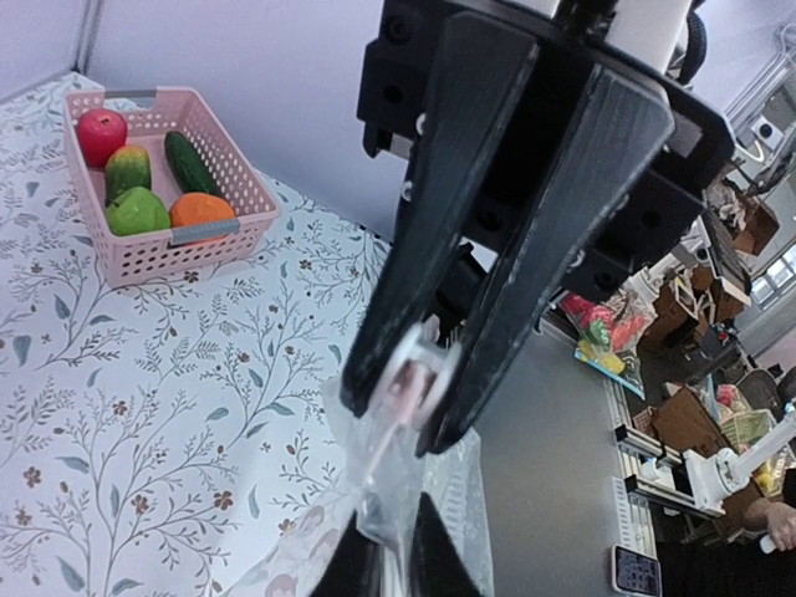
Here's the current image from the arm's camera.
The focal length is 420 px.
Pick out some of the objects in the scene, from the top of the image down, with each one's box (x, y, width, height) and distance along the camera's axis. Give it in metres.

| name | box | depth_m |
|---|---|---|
| pink plastic basket | [65, 88, 215, 199] | 0.373 |
| red fruit | [76, 108, 52, 60] | 0.412 |
| green cucumber | [164, 131, 59, 67] | 0.502 |
| green cucumber | [104, 144, 48, 62] | 0.418 |
| orange fruit | [170, 192, 66, 36] | 0.432 |
| cardboard box | [734, 203, 46, 53] | 3.019 |
| cardboard box | [692, 266, 22, 29] | 3.476 |
| cardboard box | [641, 284, 52, 68] | 3.143 |
| cardboard box | [693, 313, 17, 36] | 3.611 |
| red fruit | [611, 315, 39, 37] | 0.800 |
| red fruit | [716, 384, 19, 24] | 1.191 |
| cardboard box | [652, 388, 112, 152] | 1.130 |
| pink plastic basket | [633, 407, 25, 28] | 1.297 |
| smartphone | [612, 546, 51, 51] | 0.482 |

